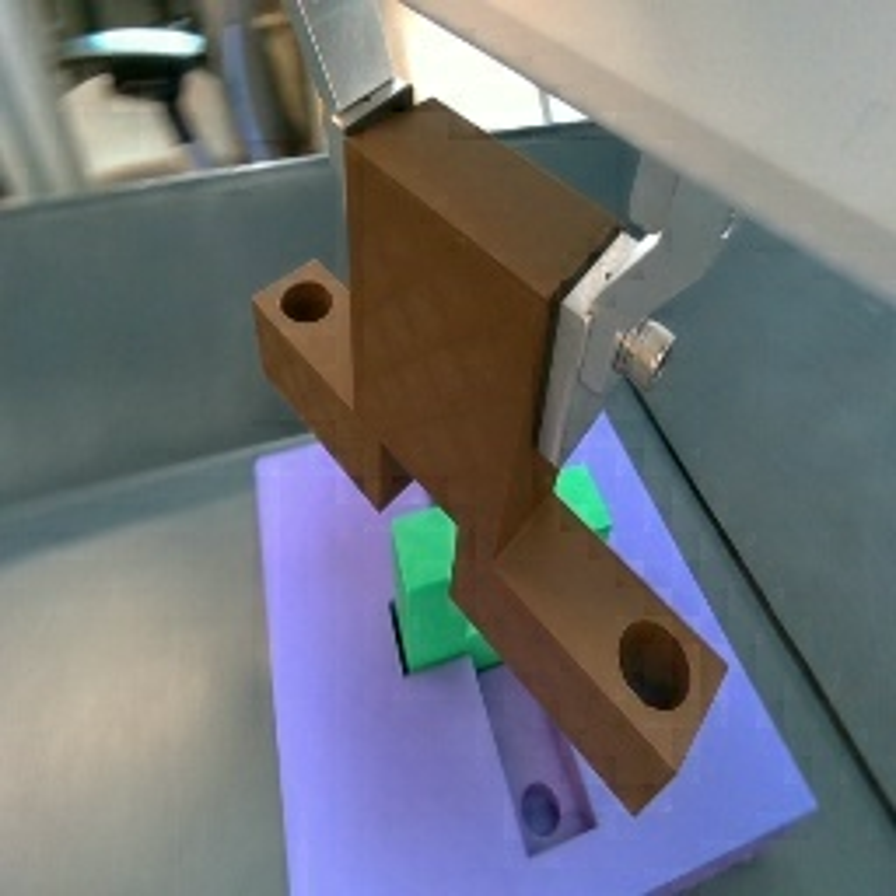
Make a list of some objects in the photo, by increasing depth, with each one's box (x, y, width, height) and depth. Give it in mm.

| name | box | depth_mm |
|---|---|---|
| purple board | [256, 420, 560, 476] | 243 |
| green block | [392, 466, 220, 206] | 256 |

